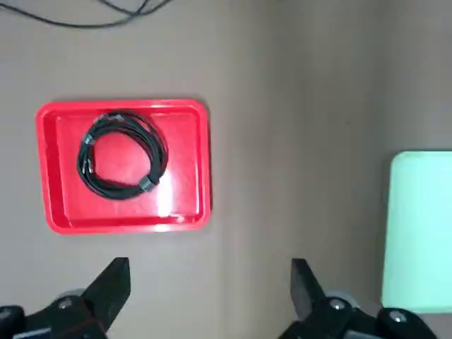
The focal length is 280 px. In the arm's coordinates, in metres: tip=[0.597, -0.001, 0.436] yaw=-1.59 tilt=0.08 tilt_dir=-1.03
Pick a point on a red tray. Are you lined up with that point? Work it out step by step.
Red tray: at (176, 205)
Where the gripper would land: (212, 180)
Error right in the image ≈ -0.076 m
Error up in the image ≈ -0.052 m
Image right, in the arm's axes = (cos(yaw), sin(yaw)) = (cos(-1.59), sin(-1.59)) = (-0.019, -1.000)
Image up, in the arm's axes = (-sin(yaw), cos(yaw)) = (1.000, -0.019)
Move = error right × image right + error up × image up = -0.076 × (-0.019, -1.000) + (-0.052) × (1.000, -0.019) = (-0.051, 0.077) m
Target = tip + move = (0.597, -0.001) + (-0.051, 0.077) = (0.546, 0.076) m
Length of the move = √((-0.051)² + 0.077²) = 0.092 m
Lined up (within 0.02 m)? 0.092 ≥ 0.02, so no
